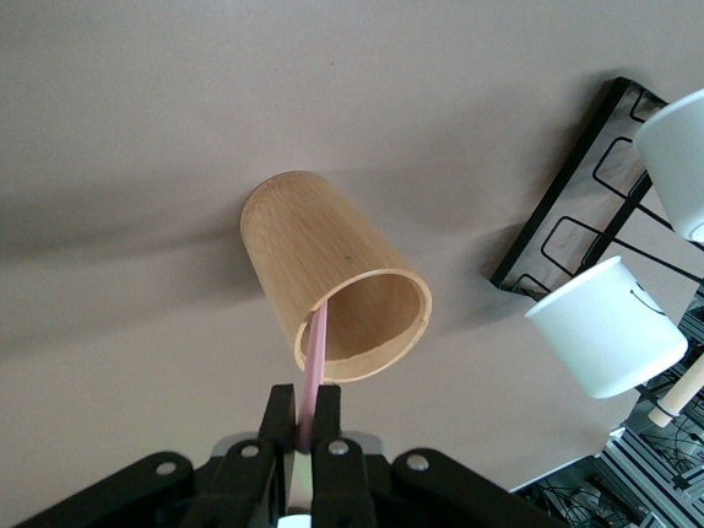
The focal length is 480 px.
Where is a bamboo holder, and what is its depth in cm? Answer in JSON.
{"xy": [317, 252], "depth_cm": 25.7}
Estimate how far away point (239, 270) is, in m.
0.360
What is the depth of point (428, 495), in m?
0.099
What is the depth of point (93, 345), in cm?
34.2
